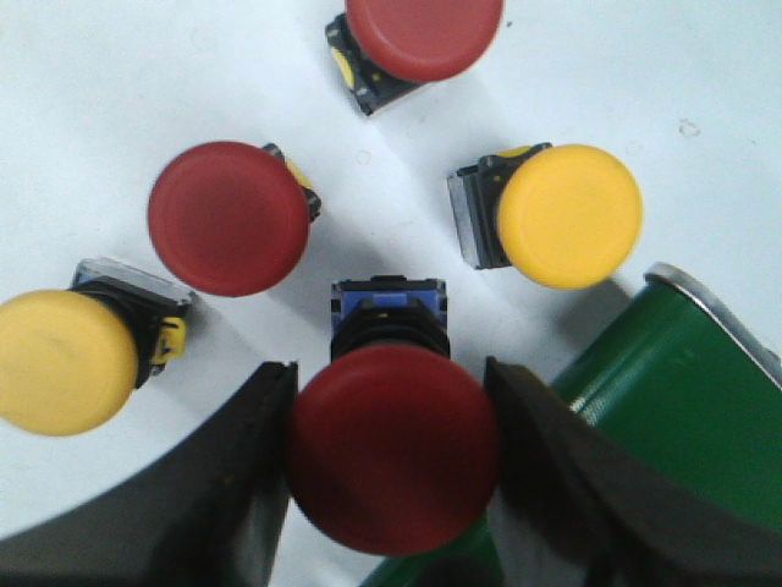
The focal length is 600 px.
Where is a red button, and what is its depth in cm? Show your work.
Position in the image: (226, 214)
Endpoints: (148, 218), (308, 218)
Span in pixels = 308 - 148 = 160 px
Real span: about 3.8 cm
Distance = focal length * real span / span in pixels = 600 * 3.8 / 160 = 14.2 cm
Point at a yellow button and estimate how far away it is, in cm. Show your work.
Position in the image: (571, 207)
Endpoints: (518, 267), (621, 164)
Span in pixels = sqrt((621 - 518)^2 + (267 - 164)^2) = 146 px
Real span: about 3.7 cm
Distance = focal length * real span / span in pixels = 600 * 3.7 / 146 = 15.2 cm
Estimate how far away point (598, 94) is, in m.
0.230
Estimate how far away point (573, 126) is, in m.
0.231
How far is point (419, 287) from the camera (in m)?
0.156
